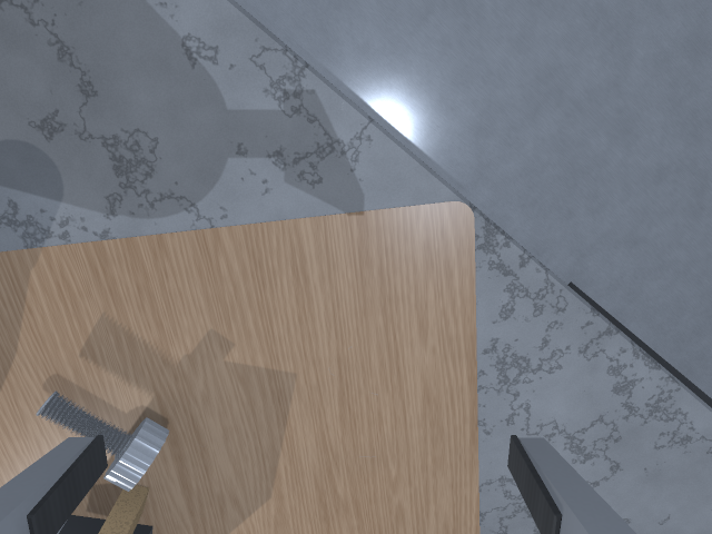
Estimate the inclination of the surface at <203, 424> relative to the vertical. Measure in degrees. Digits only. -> 90
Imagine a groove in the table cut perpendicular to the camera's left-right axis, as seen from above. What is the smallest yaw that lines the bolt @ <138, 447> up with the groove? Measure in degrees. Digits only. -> 46
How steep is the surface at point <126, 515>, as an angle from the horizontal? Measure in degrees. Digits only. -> 90
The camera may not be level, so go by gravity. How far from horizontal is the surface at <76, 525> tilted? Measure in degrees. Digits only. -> 90
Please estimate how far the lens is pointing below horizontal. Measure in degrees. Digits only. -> 69
